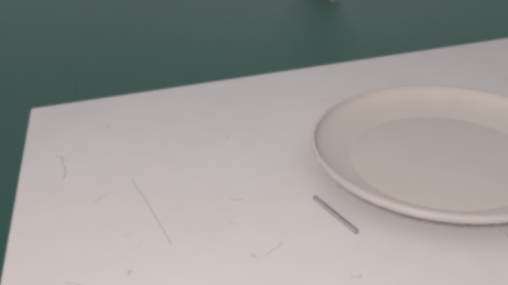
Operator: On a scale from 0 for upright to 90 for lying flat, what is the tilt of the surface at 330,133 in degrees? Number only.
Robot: 63
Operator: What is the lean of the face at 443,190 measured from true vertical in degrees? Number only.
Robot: 90
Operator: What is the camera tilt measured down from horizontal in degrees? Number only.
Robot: 28
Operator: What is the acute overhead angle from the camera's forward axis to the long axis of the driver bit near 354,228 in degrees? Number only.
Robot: 28
